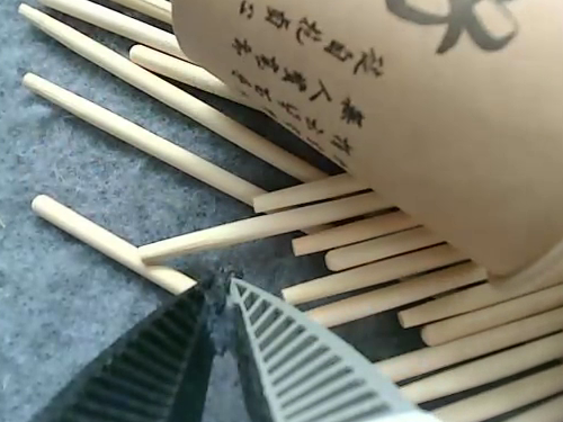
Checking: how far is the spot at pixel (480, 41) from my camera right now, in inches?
about 3.1 inches
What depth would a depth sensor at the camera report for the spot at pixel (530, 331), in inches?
about 5.3 inches
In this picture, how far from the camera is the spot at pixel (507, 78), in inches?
about 3.0 inches
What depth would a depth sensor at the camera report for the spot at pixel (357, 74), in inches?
about 3.5 inches
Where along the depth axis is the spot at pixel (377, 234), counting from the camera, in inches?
about 5.3 inches
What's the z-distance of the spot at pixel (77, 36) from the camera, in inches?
about 5.6 inches
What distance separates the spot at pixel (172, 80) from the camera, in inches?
about 5.7 inches
